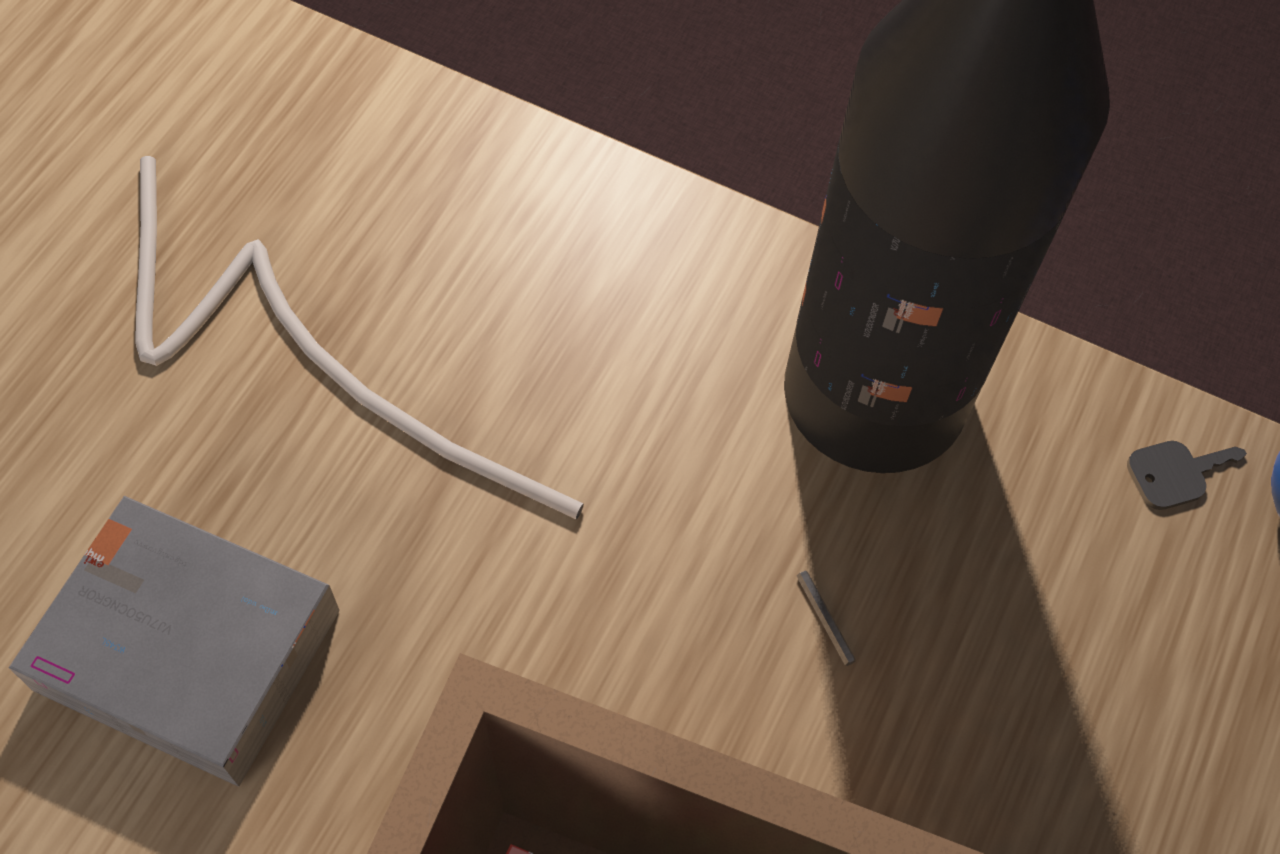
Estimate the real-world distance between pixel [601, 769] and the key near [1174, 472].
11.5 inches
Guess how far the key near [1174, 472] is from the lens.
23.4 inches
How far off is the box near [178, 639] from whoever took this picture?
20.6 inches
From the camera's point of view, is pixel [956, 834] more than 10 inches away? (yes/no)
Yes
